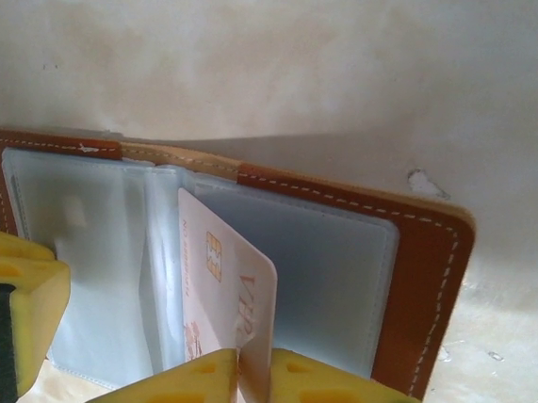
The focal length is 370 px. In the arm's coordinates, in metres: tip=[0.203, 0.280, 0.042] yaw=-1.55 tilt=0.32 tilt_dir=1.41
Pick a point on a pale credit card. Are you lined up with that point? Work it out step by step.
Pale credit card: at (231, 269)
Where the gripper would land: (252, 366)
Gap right in the picture ≈ -0.008 m
Gap up in the picture ≈ 0.023 m
Picture right, in the arm's axes = (cos(yaw), sin(yaw)) = (cos(-1.55), sin(-1.55)) = (0.021, -1.000)
Picture up, in the arm's axes = (-sin(yaw), cos(yaw)) = (1.000, 0.021)
Move = gap right × picture right + gap up × picture up = -0.008 × (0.021, -1.000) + 0.023 × (1.000, 0.021) = (0.023, 0.008) m
Goal = tip + move = (0.203, 0.280) + (0.023, 0.008) = (0.226, 0.288) m
Distance to move = √(0.023² + 0.008²) = 0.024 m
Lined up (within 0.02 m)? 0.024 ≥ 0.02, so no
